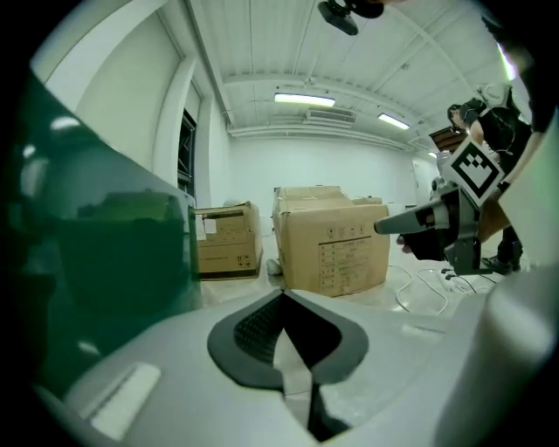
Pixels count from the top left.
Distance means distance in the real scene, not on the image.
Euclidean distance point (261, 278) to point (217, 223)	49 cm
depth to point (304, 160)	317 cm
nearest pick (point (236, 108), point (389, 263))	point (389, 263)
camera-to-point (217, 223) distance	83 cm
